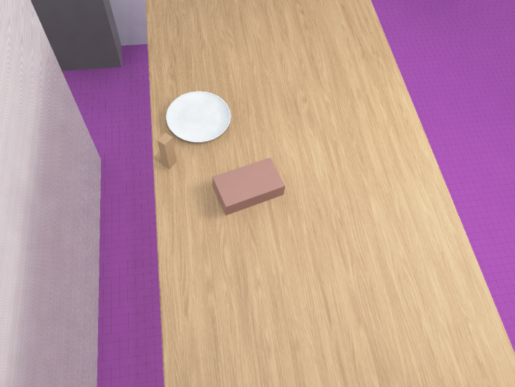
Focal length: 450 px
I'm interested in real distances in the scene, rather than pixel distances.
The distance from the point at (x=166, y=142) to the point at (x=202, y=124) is 0.147 meters.
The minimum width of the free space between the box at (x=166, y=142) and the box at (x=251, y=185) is 0.092 meters.
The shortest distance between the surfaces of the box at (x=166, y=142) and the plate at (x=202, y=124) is 0.044 meters.
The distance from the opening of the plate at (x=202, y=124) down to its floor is 0.012 meters.
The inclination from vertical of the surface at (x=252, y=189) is 90 deg.
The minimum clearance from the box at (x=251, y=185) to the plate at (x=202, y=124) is 0.096 meters.
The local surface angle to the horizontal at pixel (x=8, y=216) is 90 deg.
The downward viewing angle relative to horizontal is 61 deg.
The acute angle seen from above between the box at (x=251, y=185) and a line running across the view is 24 deg.
